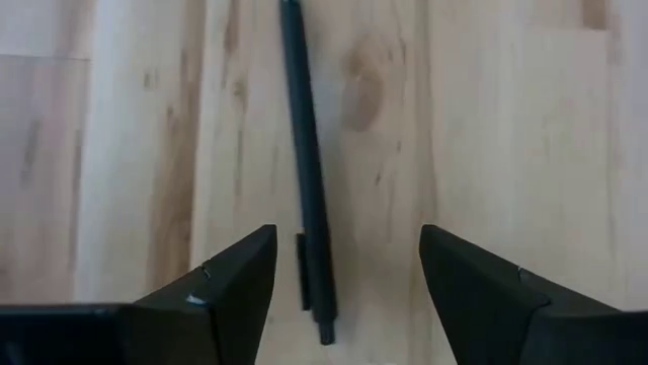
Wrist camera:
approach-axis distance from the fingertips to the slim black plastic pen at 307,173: 0.027 m
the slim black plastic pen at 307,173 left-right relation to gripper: left
